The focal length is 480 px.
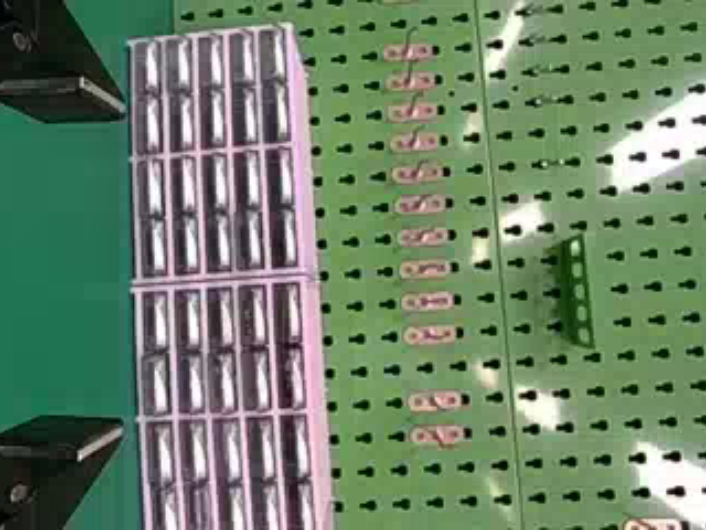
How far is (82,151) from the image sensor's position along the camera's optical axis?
1.672 ft

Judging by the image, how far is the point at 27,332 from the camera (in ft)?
1.336

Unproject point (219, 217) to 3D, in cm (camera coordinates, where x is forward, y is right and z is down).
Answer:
(59.7, -16.8, -6.0)

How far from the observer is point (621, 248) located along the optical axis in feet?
2.372

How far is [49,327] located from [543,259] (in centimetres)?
64.7

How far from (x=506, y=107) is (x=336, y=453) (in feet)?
1.976

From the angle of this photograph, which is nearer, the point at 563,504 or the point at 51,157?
the point at 51,157

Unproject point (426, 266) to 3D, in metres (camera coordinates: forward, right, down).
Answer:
(0.733, 0.112, 0.002)

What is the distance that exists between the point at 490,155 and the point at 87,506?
0.693 m

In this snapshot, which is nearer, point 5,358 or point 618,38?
point 5,358

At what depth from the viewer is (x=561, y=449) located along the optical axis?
701 millimetres

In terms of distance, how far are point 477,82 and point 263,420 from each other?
1.947ft

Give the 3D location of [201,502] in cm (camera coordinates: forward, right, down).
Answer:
(56.8, -18.4, 28.8)

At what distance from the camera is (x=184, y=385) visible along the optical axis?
579mm

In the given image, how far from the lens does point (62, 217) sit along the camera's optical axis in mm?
467

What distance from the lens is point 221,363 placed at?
576 millimetres

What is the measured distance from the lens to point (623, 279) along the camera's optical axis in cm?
71.9

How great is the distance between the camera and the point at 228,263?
590mm

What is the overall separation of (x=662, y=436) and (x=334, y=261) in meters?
0.546

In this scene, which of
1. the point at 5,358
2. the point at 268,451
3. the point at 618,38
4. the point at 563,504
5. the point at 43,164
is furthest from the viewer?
the point at 618,38

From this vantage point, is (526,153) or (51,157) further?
(526,153)

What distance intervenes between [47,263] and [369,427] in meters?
0.485

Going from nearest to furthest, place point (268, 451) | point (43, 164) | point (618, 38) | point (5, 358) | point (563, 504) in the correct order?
1. point (5, 358)
2. point (43, 164)
3. point (268, 451)
4. point (563, 504)
5. point (618, 38)
